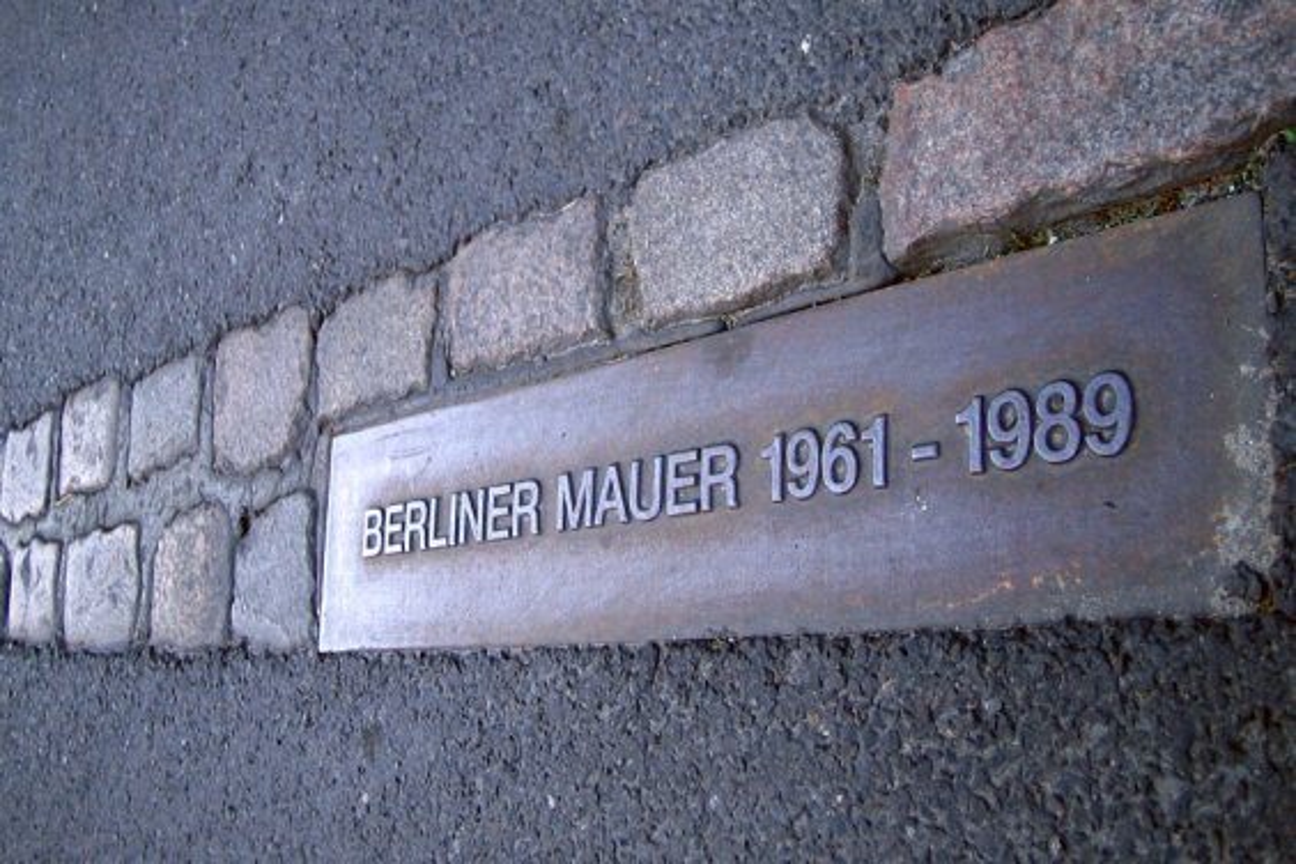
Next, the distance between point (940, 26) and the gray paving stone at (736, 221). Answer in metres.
About 0.163 metres.
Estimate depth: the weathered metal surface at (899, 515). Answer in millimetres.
About 1041 millimetres.
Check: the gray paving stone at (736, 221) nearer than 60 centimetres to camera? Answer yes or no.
No.
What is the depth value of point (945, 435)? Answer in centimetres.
About 103.0 centimetres.
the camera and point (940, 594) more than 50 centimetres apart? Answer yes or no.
Yes.
